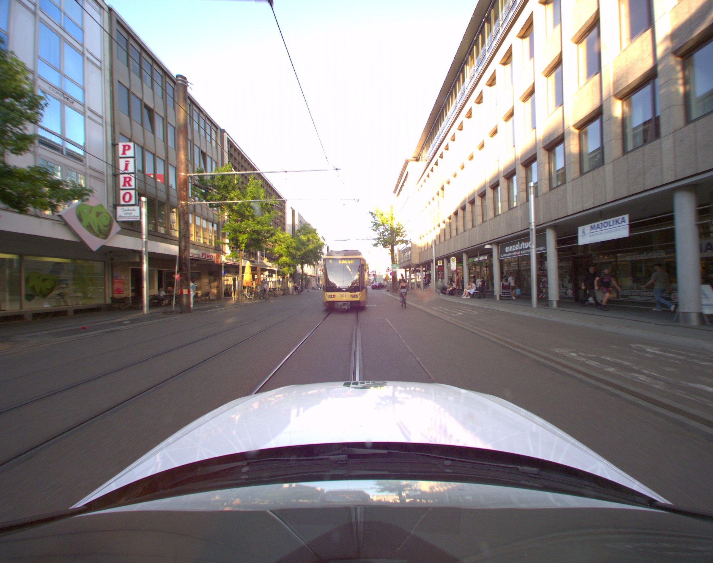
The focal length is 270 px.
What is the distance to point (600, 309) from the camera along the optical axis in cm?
1112

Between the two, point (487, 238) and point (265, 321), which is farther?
point (487, 238)

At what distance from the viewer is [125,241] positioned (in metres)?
13.0

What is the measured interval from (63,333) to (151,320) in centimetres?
313

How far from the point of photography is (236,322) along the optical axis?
1114cm

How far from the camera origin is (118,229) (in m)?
12.5

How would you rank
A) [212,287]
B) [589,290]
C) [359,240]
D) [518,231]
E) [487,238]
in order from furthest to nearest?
[359,240] > [212,287] > [487,238] > [518,231] > [589,290]

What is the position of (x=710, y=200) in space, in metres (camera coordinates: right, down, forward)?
(9.06, -2.04, 6.92)

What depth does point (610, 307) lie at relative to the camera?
39.1 ft

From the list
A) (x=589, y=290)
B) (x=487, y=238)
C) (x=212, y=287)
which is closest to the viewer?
(x=589, y=290)

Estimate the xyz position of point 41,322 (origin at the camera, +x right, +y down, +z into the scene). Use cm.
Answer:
(-1361, 177, 1133)

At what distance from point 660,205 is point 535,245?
410 centimetres

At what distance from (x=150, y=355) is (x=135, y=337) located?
275 cm

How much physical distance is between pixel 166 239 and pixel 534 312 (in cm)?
2312

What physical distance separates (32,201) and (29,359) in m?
4.50

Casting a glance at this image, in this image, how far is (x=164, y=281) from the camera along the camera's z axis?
20619 mm

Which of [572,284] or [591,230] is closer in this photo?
[591,230]

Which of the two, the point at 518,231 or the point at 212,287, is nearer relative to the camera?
the point at 518,231

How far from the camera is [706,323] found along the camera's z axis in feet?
24.3

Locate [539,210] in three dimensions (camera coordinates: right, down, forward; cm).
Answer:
(855, -331, 1283)

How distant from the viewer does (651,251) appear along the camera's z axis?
11293 mm

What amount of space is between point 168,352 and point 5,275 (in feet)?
38.2

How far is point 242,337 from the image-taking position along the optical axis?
314 inches
